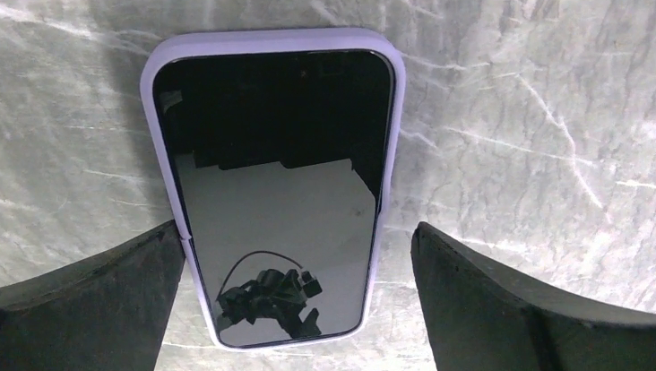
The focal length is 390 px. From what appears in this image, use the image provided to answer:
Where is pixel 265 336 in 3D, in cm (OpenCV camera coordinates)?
(-3.0, 7.3, 18.7)

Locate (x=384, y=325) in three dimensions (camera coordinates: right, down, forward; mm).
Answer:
(32, 80, 223)

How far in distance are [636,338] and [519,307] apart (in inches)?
1.00

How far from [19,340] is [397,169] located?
0.408 ft

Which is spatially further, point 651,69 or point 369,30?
point 651,69

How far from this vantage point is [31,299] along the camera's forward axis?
0.069 metres

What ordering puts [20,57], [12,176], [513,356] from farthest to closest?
[12,176], [20,57], [513,356]

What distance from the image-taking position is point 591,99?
0.149 meters

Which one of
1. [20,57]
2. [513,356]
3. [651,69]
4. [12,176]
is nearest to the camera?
[513,356]

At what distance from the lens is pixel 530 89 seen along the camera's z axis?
0.141 metres

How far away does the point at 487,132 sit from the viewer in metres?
0.150

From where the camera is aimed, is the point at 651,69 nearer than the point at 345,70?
No

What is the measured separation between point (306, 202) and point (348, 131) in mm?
33

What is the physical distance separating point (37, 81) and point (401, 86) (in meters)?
0.107

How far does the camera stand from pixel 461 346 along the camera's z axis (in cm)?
9.9

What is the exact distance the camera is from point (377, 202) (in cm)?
14.7

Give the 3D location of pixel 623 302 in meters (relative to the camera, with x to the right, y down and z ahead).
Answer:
(0.193, 0.076, 0.258)

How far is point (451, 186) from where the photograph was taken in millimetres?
164

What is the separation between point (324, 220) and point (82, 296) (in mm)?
87

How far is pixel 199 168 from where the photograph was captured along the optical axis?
124 mm

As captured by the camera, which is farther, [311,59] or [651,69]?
[651,69]

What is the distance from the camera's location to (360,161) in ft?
0.438

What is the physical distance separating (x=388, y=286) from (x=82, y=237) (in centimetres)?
14.1
